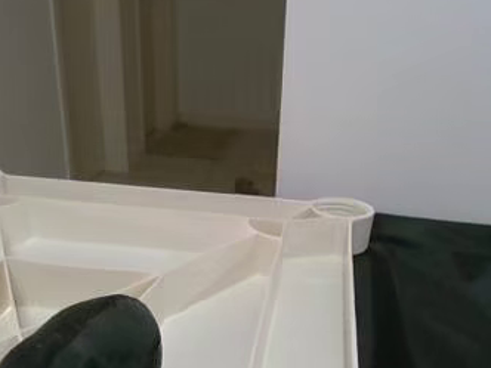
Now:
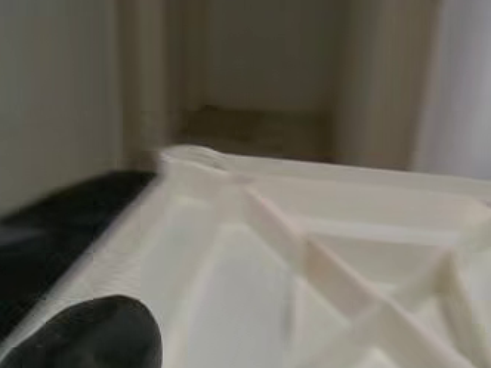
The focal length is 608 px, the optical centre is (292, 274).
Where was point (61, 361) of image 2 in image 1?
on the gripper
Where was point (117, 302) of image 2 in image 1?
on the gripper
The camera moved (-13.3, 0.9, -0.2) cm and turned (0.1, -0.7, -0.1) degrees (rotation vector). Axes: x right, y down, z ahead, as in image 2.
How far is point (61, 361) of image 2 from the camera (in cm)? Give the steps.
In image 1: it moves with the camera, so can't triangulate
Depth: about 7.2 cm
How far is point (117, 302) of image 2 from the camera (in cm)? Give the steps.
In image 1: it moves with the camera, so can't triangulate
Depth: about 9.5 cm
